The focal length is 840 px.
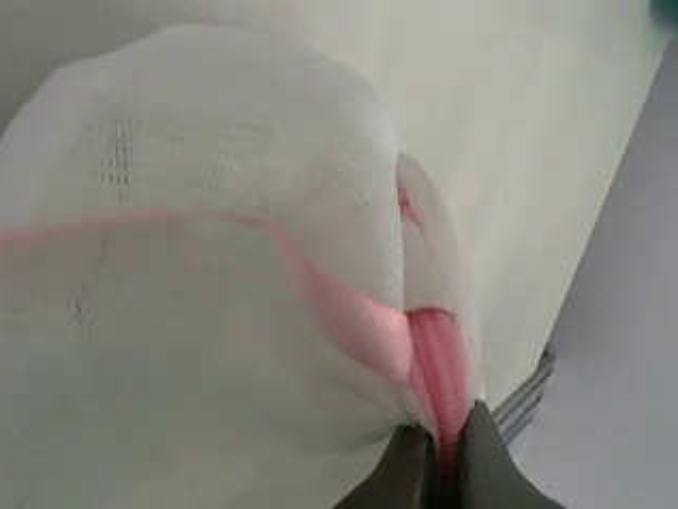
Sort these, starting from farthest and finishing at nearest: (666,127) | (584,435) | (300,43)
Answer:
(584,435)
(666,127)
(300,43)

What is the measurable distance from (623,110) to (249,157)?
50.0 cm

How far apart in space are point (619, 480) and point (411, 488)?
0.76 meters

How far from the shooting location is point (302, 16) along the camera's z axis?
0.701 feet

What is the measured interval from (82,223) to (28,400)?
0.03 m

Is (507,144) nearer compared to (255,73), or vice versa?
(255,73)

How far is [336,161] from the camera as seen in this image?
149 mm

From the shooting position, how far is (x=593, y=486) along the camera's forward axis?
31.56 inches

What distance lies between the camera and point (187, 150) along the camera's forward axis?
149mm

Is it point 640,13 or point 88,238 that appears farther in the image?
point 640,13

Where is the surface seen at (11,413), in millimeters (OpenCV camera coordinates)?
(-53, 26, 143)

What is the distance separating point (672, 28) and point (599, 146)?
93mm

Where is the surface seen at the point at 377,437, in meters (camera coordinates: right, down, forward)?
(0.006, 0.030, 0.139)

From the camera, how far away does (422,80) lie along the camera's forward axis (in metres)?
0.29

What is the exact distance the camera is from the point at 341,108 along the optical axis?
6.15 inches

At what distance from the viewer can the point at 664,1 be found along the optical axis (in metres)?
0.53

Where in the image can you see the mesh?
(165, 332)

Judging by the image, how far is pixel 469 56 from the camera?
31.3cm
